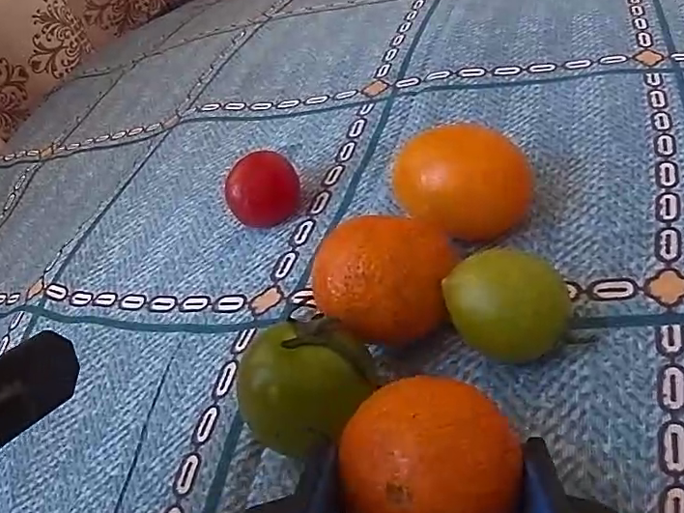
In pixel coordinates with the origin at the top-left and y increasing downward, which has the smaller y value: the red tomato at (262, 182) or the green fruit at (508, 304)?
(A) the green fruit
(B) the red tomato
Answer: B
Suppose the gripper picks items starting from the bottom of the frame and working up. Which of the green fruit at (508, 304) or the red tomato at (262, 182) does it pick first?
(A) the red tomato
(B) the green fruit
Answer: B
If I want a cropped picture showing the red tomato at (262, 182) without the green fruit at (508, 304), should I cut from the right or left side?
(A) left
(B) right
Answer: B
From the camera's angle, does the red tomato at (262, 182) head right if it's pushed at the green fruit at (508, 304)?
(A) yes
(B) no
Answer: A
